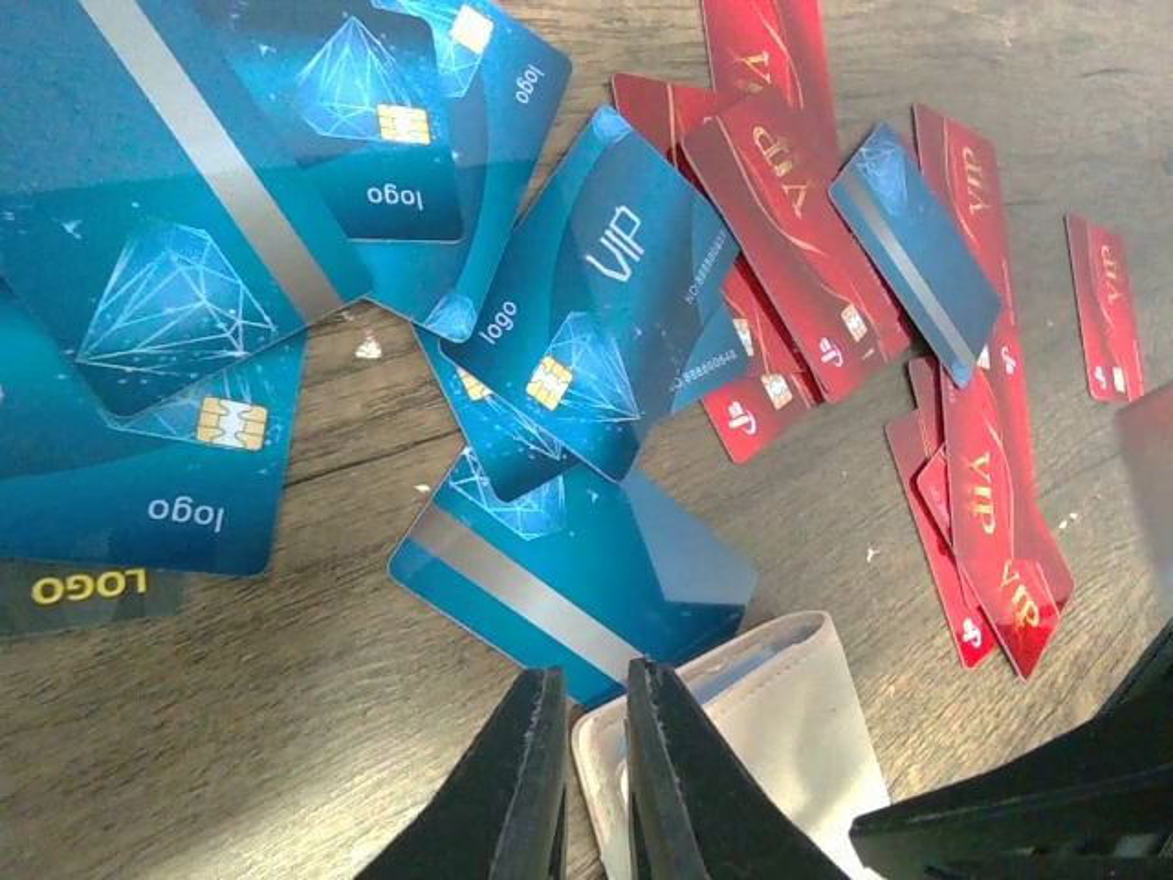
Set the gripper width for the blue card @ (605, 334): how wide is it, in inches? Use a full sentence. For the blue card @ (605, 334), the width is 2.7in.
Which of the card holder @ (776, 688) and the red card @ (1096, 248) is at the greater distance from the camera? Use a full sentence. Of the card holder @ (776, 688) and the red card @ (1096, 248), the one farther from the camera is the red card.
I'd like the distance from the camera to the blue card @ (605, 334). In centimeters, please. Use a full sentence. The estimated depth of the blue card @ (605, 334) from the camera is 17.5cm.
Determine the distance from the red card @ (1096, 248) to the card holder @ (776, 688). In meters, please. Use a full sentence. Going straight from the red card @ (1096, 248) to the card holder @ (776, 688) covers 0.297m.
